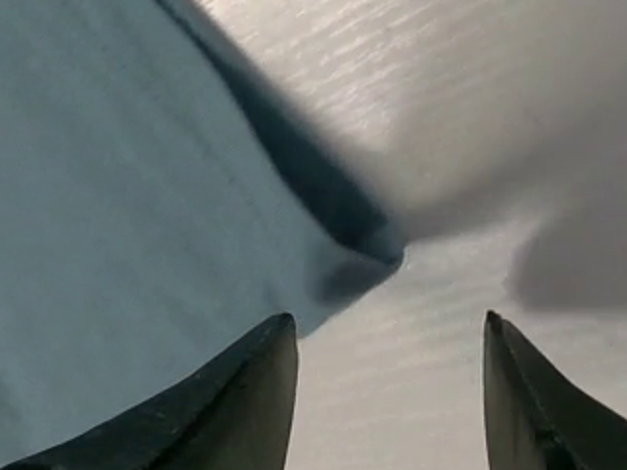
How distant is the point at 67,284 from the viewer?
8.24 inches

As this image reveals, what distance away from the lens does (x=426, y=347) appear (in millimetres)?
169

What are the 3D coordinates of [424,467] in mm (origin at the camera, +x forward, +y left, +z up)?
(190, -28, -58)

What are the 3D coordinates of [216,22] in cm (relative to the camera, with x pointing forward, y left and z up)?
(14.8, 1.8, 4.0)

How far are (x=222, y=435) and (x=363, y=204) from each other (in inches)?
2.71

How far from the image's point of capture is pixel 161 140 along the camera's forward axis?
169 mm

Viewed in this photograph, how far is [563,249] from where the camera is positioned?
0.466 ft

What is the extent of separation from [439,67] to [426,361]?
0.226 feet

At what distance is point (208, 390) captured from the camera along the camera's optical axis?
0.107m

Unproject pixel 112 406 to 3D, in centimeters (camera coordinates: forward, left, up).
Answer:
(23.1, 5.7, -5.0)

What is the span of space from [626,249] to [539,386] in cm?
4.7

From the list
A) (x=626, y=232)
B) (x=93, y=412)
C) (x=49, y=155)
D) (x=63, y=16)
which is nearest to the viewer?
(x=626, y=232)

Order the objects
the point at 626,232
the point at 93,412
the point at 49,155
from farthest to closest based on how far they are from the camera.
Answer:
the point at 93,412 → the point at 49,155 → the point at 626,232

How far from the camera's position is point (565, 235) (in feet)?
0.461

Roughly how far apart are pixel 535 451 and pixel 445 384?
0.090m

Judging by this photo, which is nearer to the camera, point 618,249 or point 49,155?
point 618,249

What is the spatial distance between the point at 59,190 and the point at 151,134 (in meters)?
0.035

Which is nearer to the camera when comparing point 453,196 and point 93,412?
point 453,196

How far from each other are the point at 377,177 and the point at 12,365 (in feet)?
0.470

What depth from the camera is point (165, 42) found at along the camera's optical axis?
156 mm

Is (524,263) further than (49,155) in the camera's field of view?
No

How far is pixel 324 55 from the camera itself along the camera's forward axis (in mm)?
142

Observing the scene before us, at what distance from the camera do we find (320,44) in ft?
0.465
